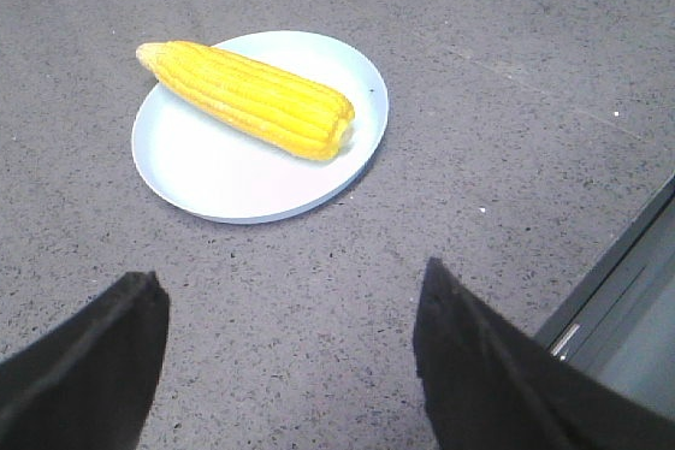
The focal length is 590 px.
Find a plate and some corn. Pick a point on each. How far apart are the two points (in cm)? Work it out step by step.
Plate: at (221, 175), depth ≈ 40.4 cm
Corn: at (278, 106), depth ≈ 38.1 cm
Gap in the image plane ≈ 5.9 cm
Depth gap = 40.4 − 38.1 = 2.3 cm
Distance = √(gap in the image plane² + depth gap²) = √(5.9² + 2.3²) = 6.3 cm
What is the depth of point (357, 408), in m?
0.30
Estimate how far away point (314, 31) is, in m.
0.50
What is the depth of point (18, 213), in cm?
41.7
